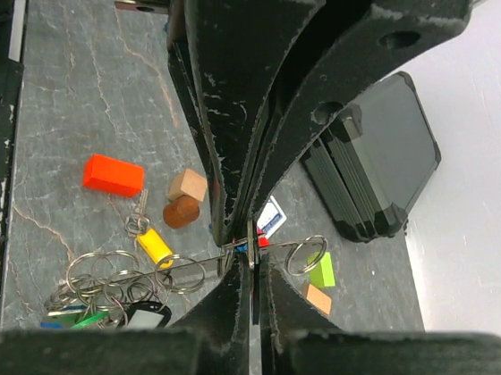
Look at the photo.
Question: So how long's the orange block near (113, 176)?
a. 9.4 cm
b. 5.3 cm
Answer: b

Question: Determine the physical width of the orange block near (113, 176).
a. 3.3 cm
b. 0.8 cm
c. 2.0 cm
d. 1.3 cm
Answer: a

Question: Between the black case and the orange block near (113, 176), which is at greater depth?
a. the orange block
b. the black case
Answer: b

